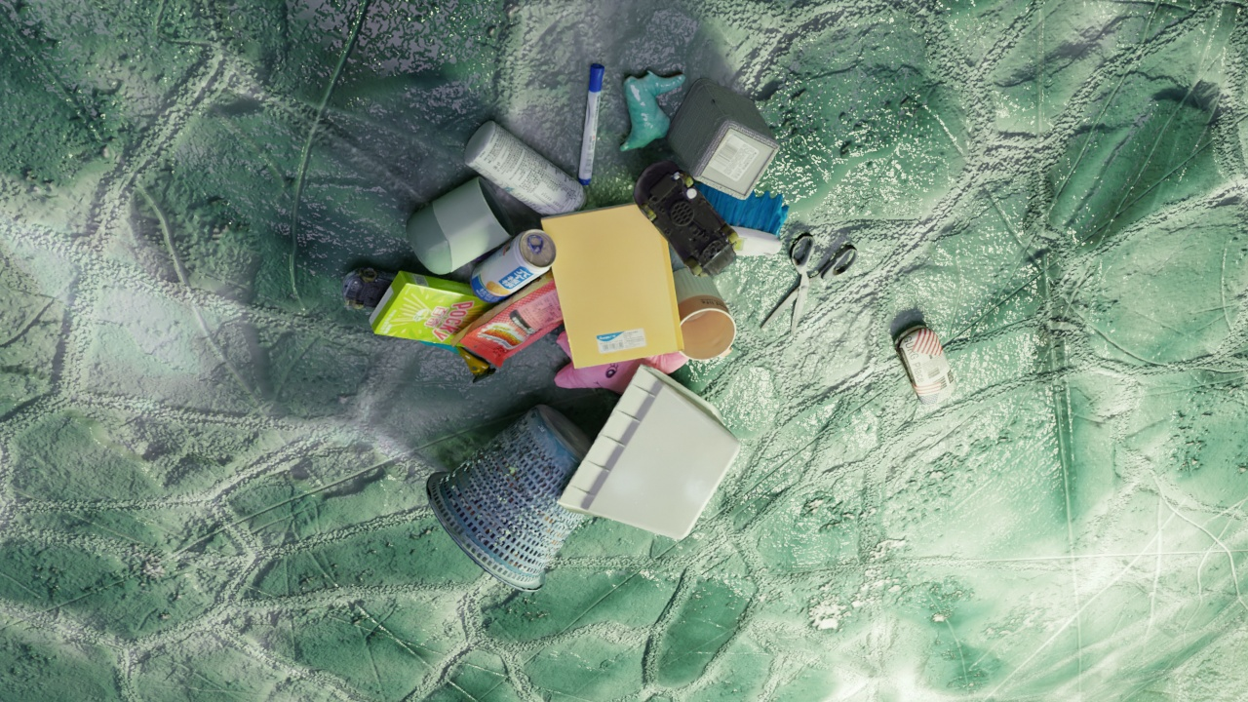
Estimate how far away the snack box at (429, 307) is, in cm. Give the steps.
Edge pixels: (385, 292), (486, 311)
True size across the view: about 12.9 cm
Size in pixels = sqrt((486 - 385)^2 + (311 - 292)^2) = 103 px
Focal length: about 890 px
Distance = focal length * true size / size in pixels = 890 * 12.9 / 103 = 111.5 cm
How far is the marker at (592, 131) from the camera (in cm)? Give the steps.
Edge pixels: (597, 63), (584, 185)
True size across the view: about 14.4 cm
Size in pixels = sqrt((597 - 584)^2 + (185 - 63)^2) = 123 px
Distance = focal length * true size / size in pixels = 890 * 14.4 / 123 = 104.2 cm
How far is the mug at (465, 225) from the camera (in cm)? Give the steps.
Edge pixels: (414, 252), (492, 207)
True size across the view: about 10.9 cm
Size in pixels = sqrt((492 - 414)^2 + (252 - 207)^2) = 90 px
Distance = focal length * true size / size in pixels = 890 * 10.9 / 90 = 107.8 cm
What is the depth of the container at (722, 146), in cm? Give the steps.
Edge pixels: (676, 110), (769, 163)
True size across the view: about 12.5 cm
Size in pixels = sqrt((769 - 676)^2 + (163 - 110)^2) = 107 px
Distance = focal length * true size / size in pixels = 890 * 12.5 / 107 = 104.0 cm
